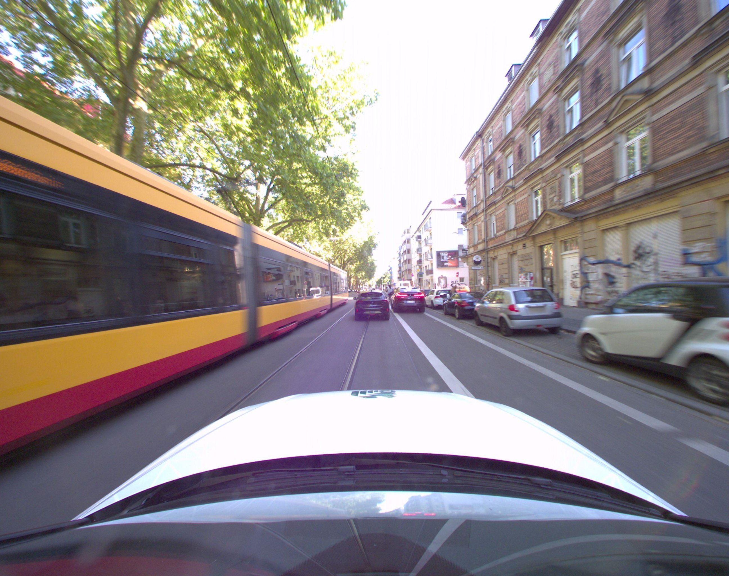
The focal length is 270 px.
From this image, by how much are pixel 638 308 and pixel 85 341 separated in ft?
24.7

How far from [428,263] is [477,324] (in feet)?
139

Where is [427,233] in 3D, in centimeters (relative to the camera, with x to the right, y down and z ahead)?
(1104, -997, 5180)

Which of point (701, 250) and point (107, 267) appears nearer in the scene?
point (107, 267)

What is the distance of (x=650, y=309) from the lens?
4.33 m

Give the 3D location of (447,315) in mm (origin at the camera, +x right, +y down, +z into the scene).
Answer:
(4295, 1602, 15107)

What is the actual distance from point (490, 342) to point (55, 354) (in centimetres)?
826

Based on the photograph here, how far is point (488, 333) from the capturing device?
9.10 m

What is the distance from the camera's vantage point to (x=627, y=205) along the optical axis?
36.3 ft

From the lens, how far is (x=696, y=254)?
8.78 metres

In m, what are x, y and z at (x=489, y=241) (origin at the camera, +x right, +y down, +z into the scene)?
(10.69, -3.95, 24.34)

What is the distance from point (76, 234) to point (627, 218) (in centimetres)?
1698

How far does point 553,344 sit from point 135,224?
8.79 meters

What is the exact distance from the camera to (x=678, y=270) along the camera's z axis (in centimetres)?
958

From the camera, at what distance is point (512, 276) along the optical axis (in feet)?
68.4

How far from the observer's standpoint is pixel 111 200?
3177 mm

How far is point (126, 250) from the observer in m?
5.81

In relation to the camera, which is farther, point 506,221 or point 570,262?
point 506,221

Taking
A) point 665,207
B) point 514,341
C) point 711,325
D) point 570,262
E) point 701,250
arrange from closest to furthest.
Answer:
point 711,325
point 514,341
point 701,250
point 665,207
point 570,262

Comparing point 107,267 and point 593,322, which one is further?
point 107,267

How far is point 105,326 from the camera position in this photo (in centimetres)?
301

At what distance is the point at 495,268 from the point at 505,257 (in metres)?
2.56

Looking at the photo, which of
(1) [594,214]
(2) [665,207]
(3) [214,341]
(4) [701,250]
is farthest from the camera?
(1) [594,214]
